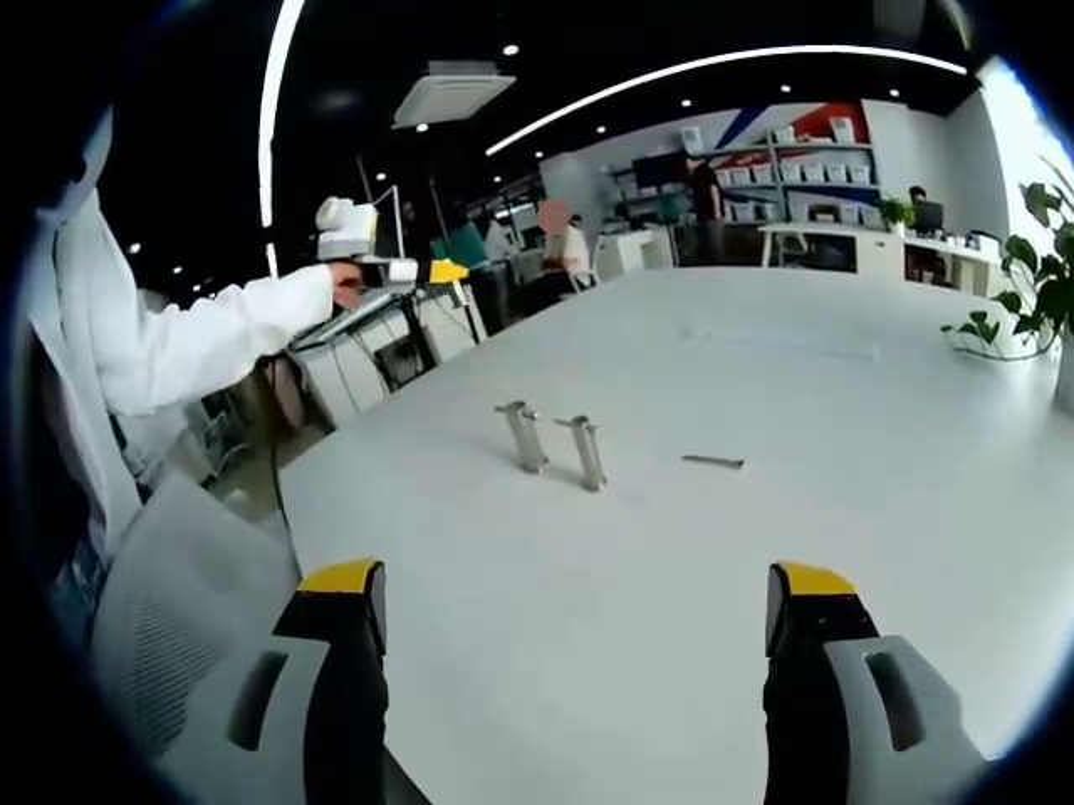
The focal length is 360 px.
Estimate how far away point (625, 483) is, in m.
0.277
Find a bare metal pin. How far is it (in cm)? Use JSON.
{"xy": [521, 418], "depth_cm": 29.3}
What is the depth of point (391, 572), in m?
0.243
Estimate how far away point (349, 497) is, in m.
0.354
